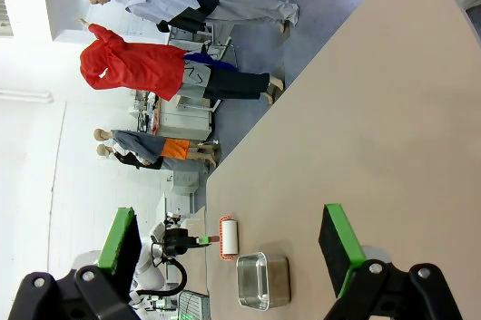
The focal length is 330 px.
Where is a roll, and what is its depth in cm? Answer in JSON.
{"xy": [229, 225], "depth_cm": 94.8}
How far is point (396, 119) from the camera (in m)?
0.418
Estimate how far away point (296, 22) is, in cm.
247.5
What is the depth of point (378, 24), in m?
0.462
